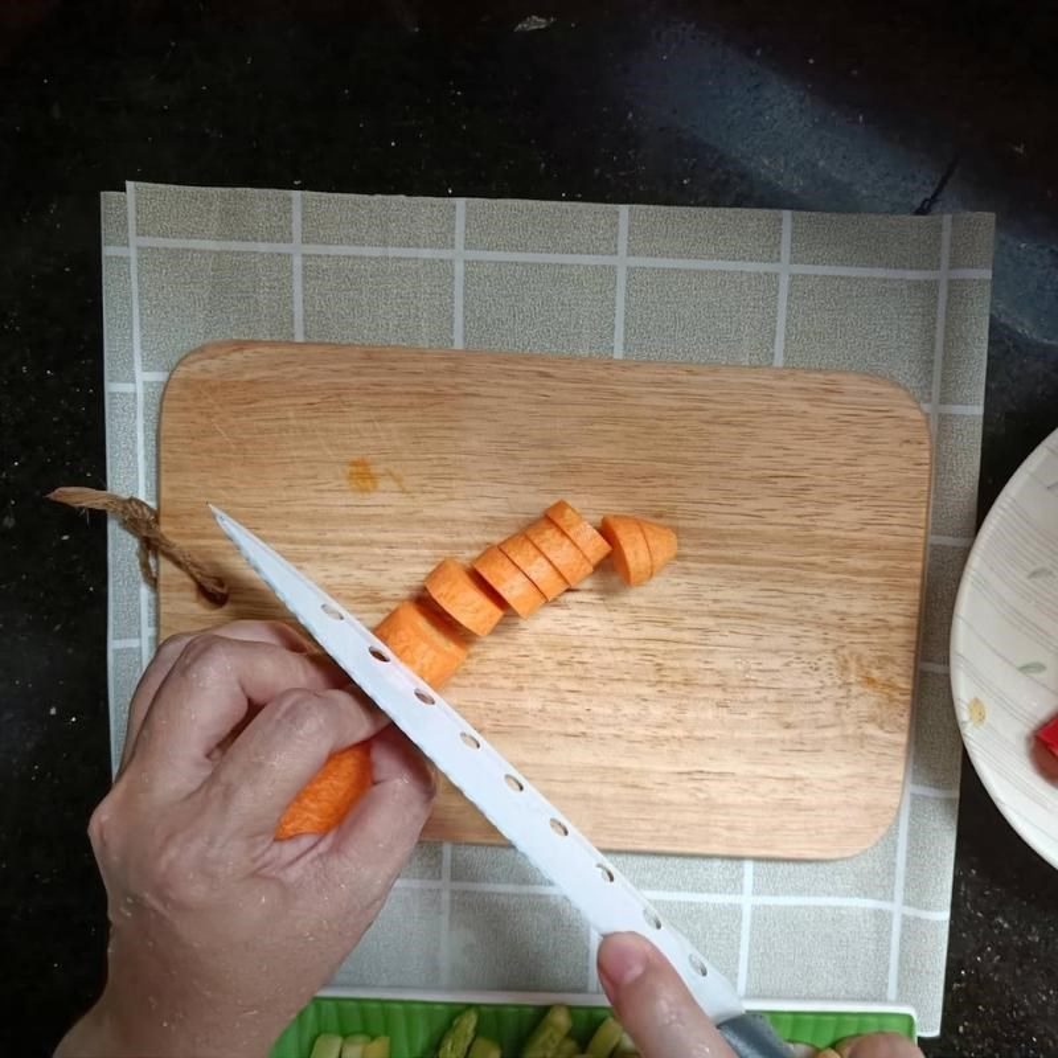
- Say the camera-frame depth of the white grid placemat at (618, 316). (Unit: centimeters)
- It's 68.1 centimeters away.
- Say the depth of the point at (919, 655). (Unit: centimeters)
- It's 68.8 centimeters away.
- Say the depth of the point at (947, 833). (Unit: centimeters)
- It's 69.4 centimeters away.
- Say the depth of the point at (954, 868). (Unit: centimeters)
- It's 70.0 centimeters away.
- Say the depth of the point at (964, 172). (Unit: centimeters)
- It's 68.7 centimeters away.
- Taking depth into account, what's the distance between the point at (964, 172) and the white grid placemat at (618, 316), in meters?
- Approximately 0.166 meters.
